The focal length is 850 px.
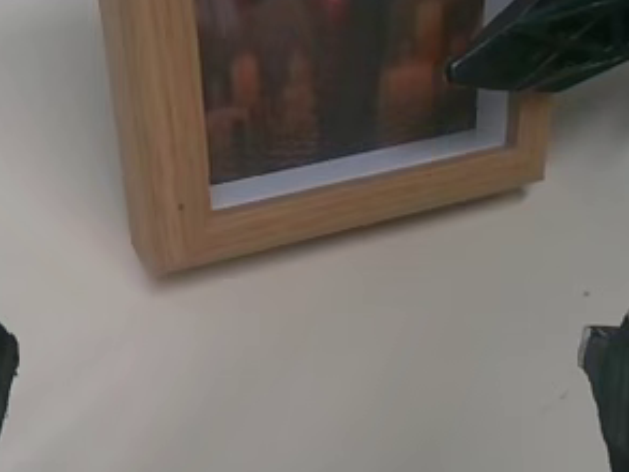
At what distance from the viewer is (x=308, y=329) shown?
221 millimetres

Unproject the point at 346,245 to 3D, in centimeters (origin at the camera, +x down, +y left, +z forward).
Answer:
(0.3, -0.8, 24.2)

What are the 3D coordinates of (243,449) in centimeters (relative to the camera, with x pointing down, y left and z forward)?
(4.9, 1.6, 19.2)

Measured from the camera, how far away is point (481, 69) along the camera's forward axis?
0.217 m

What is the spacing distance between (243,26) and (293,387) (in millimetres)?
88

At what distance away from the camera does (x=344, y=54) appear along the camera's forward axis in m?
0.219

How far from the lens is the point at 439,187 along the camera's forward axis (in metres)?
0.240

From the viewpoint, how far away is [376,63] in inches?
8.83

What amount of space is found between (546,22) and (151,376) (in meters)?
0.128

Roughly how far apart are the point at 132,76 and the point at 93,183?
63 mm

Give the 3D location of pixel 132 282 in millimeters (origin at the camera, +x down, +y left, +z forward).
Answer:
(12, 49, 223)

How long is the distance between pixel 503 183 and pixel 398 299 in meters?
0.047

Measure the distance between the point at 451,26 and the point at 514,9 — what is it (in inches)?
0.76

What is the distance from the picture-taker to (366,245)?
0.243 meters

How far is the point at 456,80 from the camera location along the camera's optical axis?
21.8cm

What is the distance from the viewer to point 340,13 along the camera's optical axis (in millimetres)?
214

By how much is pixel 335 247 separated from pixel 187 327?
5.0 cm

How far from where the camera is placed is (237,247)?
0.219 meters
